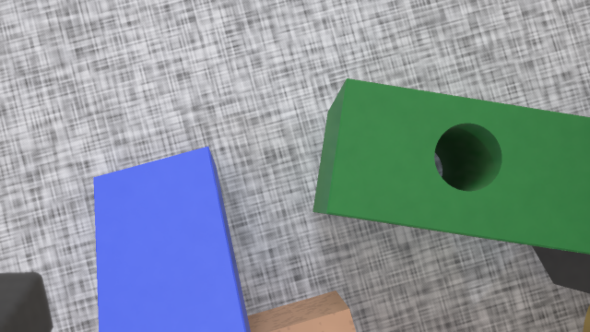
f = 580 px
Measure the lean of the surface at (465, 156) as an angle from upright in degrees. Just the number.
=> 0
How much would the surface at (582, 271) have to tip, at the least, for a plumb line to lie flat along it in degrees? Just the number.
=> 0
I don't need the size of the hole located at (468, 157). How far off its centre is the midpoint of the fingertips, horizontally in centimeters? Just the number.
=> 5.3
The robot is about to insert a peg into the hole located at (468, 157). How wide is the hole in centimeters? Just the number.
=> 2.1
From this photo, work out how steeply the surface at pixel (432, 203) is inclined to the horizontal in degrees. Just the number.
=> 0
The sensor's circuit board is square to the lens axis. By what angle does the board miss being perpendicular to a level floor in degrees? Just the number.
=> 85
